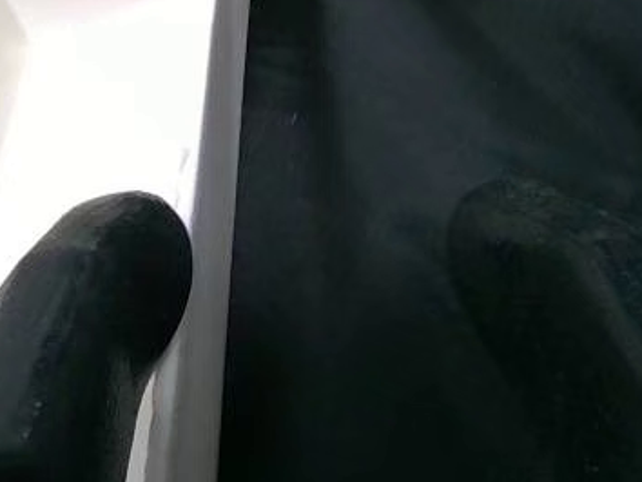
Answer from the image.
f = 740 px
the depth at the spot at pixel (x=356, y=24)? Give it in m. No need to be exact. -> Around 0.17 meters.
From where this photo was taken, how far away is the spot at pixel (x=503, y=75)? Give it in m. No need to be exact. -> That's 0.16 meters.
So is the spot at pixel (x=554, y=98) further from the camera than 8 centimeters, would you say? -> yes
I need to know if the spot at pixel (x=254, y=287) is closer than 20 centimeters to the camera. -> yes
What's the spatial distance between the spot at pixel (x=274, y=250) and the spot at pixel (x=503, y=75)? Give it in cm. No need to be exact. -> About 6 centimeters.
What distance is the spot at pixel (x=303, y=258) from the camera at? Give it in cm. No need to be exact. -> About 14 centimeters from the camera.
